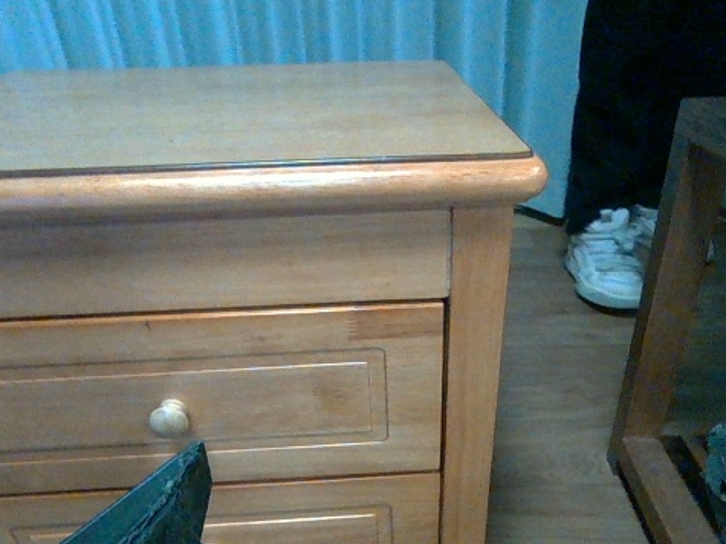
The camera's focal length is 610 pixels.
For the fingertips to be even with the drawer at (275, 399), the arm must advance 25.5 centimetres.
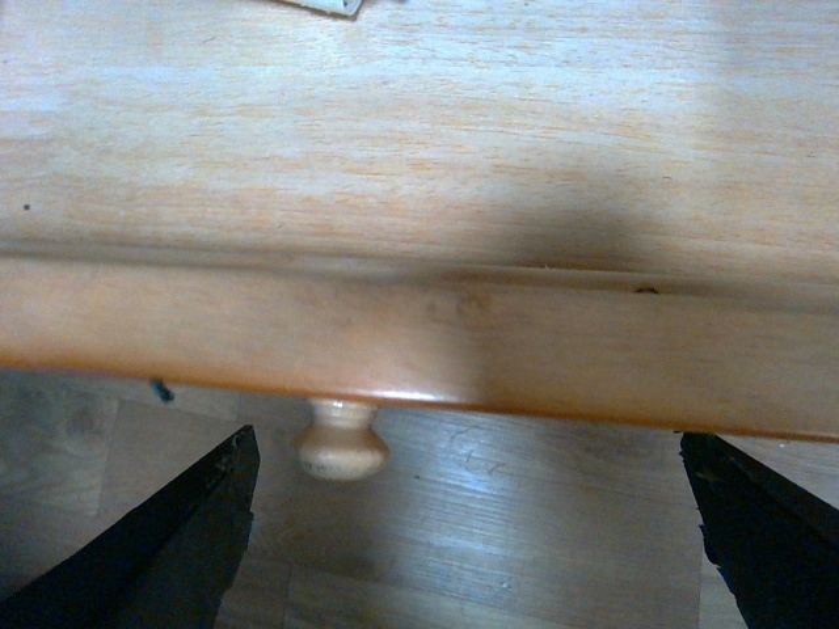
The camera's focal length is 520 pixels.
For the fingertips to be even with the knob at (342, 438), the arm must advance 0.9 centimetres.
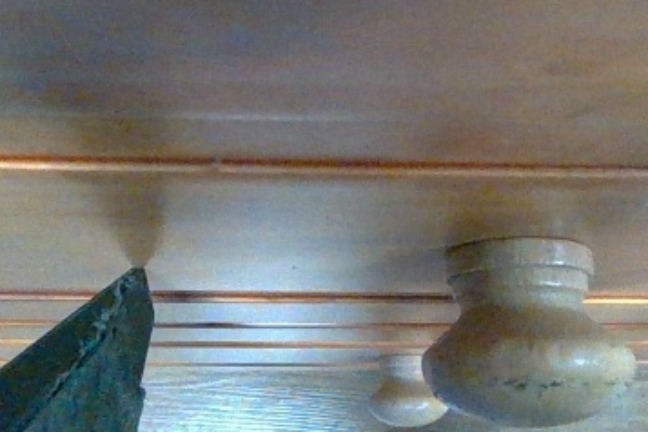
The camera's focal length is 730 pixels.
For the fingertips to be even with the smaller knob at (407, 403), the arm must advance 7.2 centimetres.
